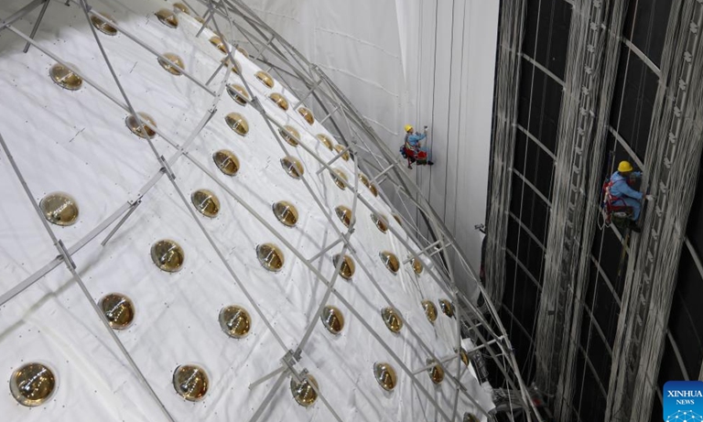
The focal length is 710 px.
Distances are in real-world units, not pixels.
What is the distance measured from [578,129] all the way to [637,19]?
92.4 inches

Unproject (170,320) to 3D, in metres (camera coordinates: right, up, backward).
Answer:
(-1.98, -1.20, -7.77)

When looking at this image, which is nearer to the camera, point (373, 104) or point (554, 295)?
point (554, 295)

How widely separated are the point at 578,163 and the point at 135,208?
703 centimetres

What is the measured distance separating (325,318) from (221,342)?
169cm

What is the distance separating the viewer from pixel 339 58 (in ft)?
57.0

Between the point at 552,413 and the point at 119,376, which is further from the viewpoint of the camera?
the point at 552,413

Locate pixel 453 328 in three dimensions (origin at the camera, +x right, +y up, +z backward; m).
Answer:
(1.76, -2.03, -12.27)

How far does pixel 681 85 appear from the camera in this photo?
810cm

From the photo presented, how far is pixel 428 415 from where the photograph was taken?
33.2 feet

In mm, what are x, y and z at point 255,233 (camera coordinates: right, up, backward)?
(-1229, -294, -9119)

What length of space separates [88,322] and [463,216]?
10164 mm

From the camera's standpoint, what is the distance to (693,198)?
822 centimetres

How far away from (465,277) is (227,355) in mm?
9302

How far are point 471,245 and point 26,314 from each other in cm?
1090

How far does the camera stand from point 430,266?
42.3 feet

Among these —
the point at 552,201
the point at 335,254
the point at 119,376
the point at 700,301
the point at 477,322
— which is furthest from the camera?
the point at 477,322

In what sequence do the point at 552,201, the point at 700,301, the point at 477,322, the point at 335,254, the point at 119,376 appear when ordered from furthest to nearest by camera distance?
the point at 477,322
the point at 552,201
the point at 335,254
the point at 700,301
the point at 119,376

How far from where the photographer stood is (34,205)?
7.08 m

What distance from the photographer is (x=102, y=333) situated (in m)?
7.23

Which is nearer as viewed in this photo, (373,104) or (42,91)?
(42,91)

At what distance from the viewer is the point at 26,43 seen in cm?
844

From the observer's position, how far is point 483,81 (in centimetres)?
1373
